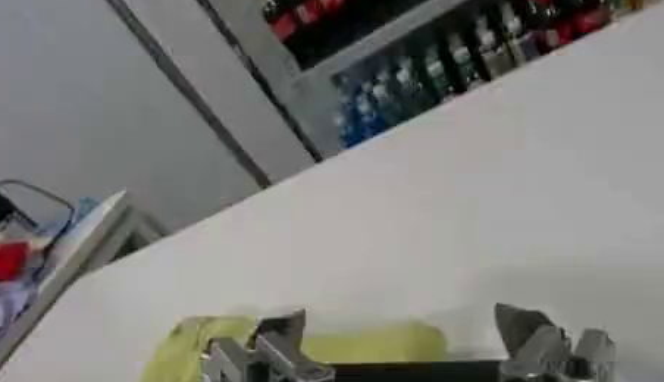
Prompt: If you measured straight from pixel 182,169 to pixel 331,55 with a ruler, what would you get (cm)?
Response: ~127.1 centimetres

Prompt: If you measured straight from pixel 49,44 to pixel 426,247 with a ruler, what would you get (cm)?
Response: ~216.2 centimetres

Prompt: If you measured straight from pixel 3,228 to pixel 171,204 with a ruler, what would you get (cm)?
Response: ~121.6 centimetres

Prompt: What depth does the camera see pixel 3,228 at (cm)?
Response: ~122.9 centimetres

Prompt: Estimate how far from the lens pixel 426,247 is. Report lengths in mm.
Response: ~350 millimetres

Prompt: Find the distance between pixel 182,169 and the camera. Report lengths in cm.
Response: ~229.9 centimetres

